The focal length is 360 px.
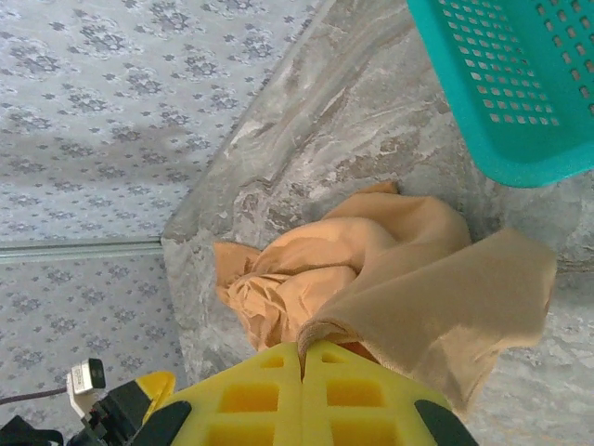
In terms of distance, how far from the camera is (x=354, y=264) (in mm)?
364

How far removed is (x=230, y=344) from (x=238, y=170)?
31.9cm

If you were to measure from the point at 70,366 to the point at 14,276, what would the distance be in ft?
0.773

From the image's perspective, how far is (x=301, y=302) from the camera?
1.448 ft

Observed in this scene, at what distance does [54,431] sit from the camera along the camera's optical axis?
0.455 m

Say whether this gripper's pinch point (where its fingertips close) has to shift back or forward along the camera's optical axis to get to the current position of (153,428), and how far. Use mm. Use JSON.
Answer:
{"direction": "back", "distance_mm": 37}

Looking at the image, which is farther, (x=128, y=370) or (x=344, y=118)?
(x=128, y=370)

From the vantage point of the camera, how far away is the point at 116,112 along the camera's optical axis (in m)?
0.556

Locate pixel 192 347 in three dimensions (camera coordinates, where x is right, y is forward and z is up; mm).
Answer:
(-234, 801, -274)

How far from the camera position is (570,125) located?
0.850 feet

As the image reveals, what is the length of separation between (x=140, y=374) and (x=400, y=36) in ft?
2.857

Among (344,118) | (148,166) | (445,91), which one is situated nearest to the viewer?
(445,91)

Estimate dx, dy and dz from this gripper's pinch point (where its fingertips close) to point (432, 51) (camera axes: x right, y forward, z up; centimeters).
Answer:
(8.7, 14.1, 14.7)

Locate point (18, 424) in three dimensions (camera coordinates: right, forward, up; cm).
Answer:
(-33.3, 42.8, -23.9)

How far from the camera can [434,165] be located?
0.351m

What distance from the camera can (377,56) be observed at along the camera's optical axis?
0.402 meters

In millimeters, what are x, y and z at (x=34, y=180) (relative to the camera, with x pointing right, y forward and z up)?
(-468, 637, 76)

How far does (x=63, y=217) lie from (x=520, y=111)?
0.844 m

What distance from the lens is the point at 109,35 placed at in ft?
1.451

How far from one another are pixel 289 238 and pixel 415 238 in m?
0.204

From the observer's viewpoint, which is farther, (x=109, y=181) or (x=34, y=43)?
(x=109, y=181)

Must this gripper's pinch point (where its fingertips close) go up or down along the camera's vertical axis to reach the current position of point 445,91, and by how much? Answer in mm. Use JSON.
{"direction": "up", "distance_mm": 120}

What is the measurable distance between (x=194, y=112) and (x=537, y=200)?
514 millimetres

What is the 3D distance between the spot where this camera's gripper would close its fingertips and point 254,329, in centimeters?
49.9

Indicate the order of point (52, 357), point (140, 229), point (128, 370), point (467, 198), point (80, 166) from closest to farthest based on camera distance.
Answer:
point (467, 198)
point (80, 166)
point (52, 357)
point (128, 370)
point (140, 229)

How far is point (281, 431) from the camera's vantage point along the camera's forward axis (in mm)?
56

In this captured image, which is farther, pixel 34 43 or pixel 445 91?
pixel 34 43
